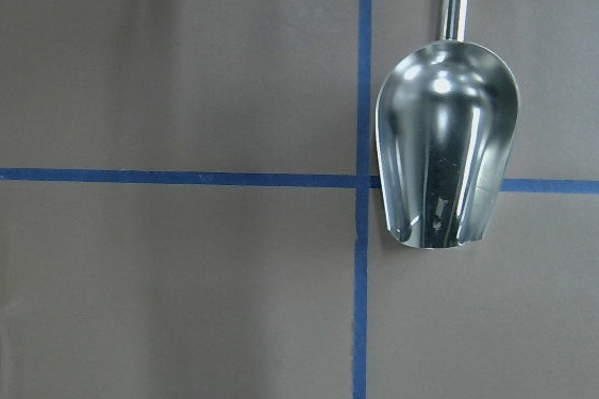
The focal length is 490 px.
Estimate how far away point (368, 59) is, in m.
0.387
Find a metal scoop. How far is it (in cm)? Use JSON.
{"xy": [448, 101], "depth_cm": 34.8}
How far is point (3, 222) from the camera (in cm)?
39.5
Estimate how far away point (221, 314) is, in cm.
38.1
